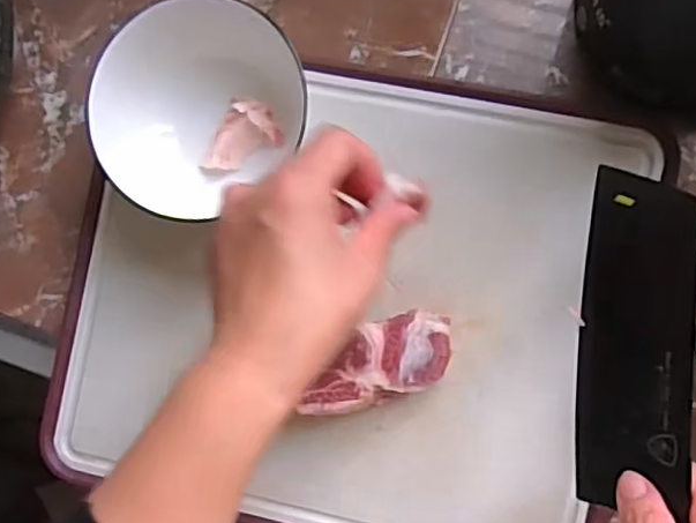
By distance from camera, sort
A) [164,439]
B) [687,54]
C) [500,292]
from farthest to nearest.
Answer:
[500,292]
[687,54]
[164,439]

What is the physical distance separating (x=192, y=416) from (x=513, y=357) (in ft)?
0.74

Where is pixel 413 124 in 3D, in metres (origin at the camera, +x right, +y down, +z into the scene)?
(0.042, -0.086, 0.439)

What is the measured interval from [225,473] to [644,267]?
0.693 feet

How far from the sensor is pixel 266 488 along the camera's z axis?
40.6 centimetres

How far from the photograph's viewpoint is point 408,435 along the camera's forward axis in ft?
1.37

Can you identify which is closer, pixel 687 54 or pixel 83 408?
pixel 687 54

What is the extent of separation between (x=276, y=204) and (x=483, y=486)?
0.753 feet

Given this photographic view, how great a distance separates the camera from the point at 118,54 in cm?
39.7

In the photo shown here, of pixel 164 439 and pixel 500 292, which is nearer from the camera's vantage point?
pixel 164 439

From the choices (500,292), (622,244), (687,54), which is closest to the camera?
(622,244)

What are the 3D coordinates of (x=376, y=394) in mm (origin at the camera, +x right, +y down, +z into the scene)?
(17, 77, 386)

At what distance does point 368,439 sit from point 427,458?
3.9cm

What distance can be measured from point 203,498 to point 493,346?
8.67 inches

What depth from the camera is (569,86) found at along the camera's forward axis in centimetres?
43.7

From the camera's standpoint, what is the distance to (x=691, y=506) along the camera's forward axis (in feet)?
0.95

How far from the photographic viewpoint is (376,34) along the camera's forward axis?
457 mm

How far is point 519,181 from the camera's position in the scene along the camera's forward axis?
0.43 m

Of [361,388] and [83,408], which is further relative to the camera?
[83,408]

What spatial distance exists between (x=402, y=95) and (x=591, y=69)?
0.12 m

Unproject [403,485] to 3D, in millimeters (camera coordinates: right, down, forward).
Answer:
(35, 140, 413)

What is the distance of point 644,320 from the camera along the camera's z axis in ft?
1.03

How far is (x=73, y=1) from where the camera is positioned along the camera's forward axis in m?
0.49
